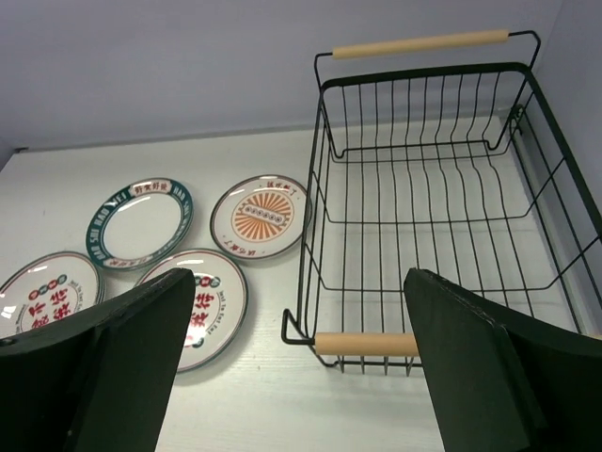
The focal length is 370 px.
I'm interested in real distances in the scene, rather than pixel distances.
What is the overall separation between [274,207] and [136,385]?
21.77 inches

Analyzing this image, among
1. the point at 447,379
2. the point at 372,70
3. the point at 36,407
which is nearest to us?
the point at 36,407

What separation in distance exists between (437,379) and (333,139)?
0.646m

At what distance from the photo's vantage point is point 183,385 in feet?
1.638

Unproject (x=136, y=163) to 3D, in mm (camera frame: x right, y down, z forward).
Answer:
(-345, -131, 791)

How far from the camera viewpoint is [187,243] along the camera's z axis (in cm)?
64.1

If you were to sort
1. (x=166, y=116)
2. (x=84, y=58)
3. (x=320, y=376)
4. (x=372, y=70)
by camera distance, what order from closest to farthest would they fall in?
(x=320, y=376)
(x=372, y=70)
(x=84, y=58)
(x=166, y=116)

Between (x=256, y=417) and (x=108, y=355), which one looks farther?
(x=256, y=417)

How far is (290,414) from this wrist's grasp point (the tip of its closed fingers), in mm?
375

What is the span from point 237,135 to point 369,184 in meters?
0.314

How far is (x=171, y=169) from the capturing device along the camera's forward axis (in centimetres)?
76.1

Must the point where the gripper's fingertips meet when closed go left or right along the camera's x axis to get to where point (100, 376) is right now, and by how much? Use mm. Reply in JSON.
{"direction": "left", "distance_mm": 44}

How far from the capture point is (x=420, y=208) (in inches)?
23.37

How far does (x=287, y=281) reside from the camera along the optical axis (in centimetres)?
56.5

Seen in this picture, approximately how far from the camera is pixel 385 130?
713mm

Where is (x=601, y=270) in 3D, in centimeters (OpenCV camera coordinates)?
(37.6, 5.7, 45.4)

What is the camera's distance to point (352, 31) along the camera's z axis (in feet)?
2.032

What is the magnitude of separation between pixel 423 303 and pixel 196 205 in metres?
0.609

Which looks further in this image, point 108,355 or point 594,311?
point 594,311

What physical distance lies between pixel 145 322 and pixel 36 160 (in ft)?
3.180

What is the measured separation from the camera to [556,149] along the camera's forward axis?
534 mm

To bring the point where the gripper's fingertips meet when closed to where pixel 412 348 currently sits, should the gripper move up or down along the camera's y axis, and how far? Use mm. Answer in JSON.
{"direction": "down", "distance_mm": 81}

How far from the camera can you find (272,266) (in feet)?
1.921

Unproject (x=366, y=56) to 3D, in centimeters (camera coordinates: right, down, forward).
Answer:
(10.2, -25.1, 55.0)

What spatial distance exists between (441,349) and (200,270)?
531 mm

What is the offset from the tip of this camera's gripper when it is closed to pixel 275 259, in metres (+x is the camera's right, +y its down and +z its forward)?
(-0.036, 0.035, 0.442)

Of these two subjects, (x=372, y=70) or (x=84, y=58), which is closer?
(x=372, y=70)
